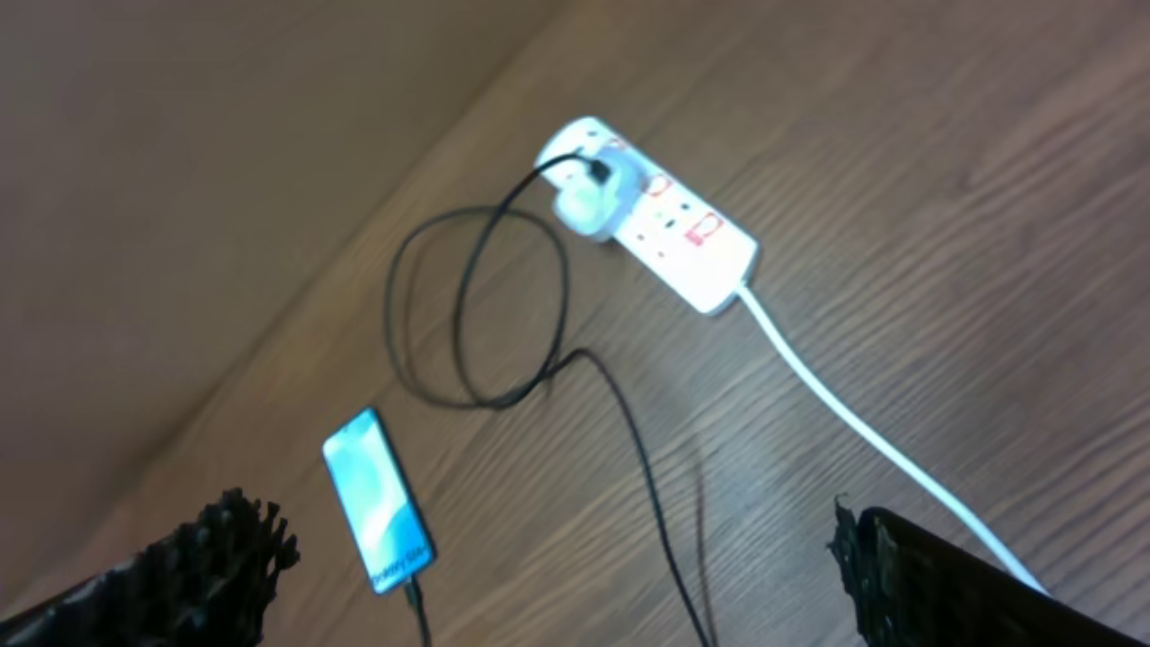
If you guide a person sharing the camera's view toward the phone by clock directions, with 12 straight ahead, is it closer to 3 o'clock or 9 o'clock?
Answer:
9 o'clock
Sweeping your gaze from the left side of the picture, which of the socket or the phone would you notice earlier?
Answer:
the phone
